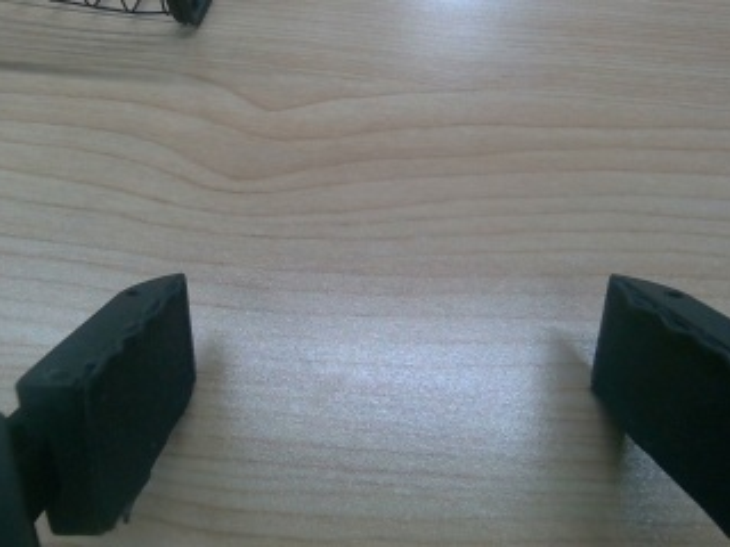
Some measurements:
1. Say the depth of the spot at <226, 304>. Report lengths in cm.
around 11.2 cm
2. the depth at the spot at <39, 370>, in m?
around 0.059 m
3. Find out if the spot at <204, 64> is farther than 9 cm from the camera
yes
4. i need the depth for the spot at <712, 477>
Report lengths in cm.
around 6.7 cm
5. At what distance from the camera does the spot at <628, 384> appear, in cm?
around 8.2 cm
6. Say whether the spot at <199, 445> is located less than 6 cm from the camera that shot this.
no
